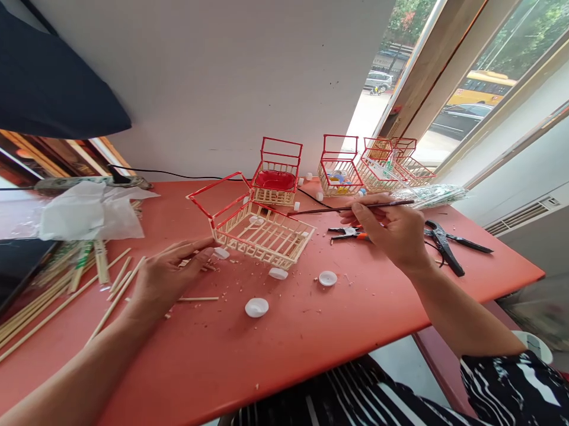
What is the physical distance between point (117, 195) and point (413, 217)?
0.53 m

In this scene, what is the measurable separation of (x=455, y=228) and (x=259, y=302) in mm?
548

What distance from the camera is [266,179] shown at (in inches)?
19.41

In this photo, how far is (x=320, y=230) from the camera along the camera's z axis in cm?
43.1

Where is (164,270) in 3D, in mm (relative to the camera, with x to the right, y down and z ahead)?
(-153, 100, 277)

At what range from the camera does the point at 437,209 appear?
518 mm

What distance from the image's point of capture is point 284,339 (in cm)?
26.7

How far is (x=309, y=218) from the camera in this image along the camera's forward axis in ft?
1.56

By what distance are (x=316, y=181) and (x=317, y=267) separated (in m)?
0.35

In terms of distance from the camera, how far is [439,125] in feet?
20.00

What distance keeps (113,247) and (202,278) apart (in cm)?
18.1

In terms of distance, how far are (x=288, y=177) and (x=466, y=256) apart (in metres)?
0.51

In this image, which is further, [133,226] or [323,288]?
[133,226]

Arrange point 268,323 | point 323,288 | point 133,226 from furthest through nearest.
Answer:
1. point 133,226
2. point 323,288
3. point 268,323

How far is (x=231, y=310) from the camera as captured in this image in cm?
30.3

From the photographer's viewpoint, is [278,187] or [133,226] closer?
[133,226]

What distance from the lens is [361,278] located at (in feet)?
1.10

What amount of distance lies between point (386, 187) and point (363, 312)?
420mm

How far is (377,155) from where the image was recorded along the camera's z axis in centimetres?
67.0

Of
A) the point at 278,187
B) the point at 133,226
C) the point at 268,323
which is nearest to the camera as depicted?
the point at 268,323

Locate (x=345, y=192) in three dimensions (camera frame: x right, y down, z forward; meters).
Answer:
(0.165, -0.074, 0.493)

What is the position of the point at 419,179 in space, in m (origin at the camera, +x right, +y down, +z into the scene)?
(0.446, -0.148, 0.564)
